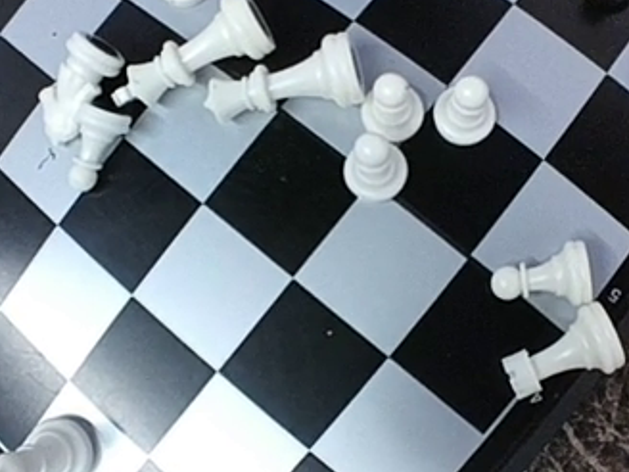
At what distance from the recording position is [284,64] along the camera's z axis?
17.5cm

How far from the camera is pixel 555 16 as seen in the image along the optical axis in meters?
0.166

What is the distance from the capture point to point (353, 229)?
6.59 inches

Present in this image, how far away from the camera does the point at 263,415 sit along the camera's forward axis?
16.5 centimetres

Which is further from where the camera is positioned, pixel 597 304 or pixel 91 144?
pixel 91 144

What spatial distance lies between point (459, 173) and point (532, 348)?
48 mm

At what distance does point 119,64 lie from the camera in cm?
17.4

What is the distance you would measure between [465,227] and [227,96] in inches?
2.72

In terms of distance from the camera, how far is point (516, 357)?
0.151m

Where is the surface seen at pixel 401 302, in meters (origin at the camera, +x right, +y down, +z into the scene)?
(0.022, 0.017, 0.164)

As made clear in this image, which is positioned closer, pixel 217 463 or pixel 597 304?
pixel 597 304

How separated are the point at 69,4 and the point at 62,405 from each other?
122mm

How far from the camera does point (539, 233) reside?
0.161m

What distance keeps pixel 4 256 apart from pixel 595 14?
0.602 ft

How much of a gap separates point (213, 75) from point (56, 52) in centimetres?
5.3

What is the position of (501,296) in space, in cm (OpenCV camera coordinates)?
(4.5, 1.4, 15.5)

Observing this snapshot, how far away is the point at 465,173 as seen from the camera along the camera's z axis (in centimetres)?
16.5

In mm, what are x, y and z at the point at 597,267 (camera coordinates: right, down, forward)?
(72, 8, 158)

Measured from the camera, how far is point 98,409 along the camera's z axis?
0.561 ft

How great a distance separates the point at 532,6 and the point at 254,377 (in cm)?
12.5
